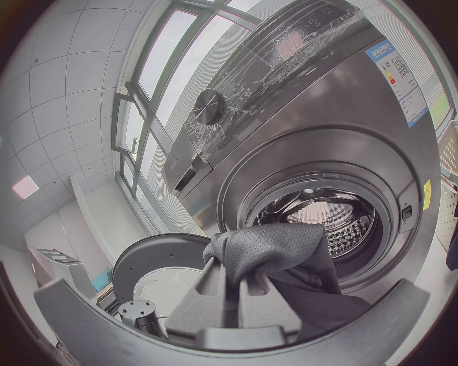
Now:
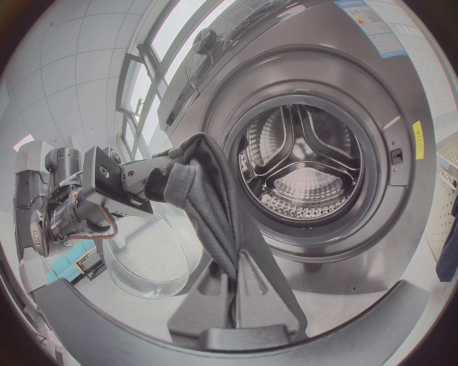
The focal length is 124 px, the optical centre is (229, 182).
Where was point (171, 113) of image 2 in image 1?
[181, 181]
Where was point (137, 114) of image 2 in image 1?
[133, 152]
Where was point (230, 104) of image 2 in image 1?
[249, 183]
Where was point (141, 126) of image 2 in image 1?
[138, 163]
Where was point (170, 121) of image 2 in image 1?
[181, 187]
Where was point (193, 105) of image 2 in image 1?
[206, 179]
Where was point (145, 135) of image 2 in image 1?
[144, 172]
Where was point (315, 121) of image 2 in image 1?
hidden
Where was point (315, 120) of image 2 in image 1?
hidden
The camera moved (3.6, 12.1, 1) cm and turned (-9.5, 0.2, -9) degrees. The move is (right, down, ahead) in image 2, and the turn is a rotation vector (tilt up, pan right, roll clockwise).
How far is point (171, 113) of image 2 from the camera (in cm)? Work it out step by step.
Match in image 1: (181, 181)
Lens distortion: too large to triangulate
Depth by eye ≈ 29.8 cm
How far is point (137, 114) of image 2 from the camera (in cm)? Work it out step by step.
Match in image 1: (133, 152)
Lens distortion: too large to triangulate
Depth by eye ≈ 193.5 cm
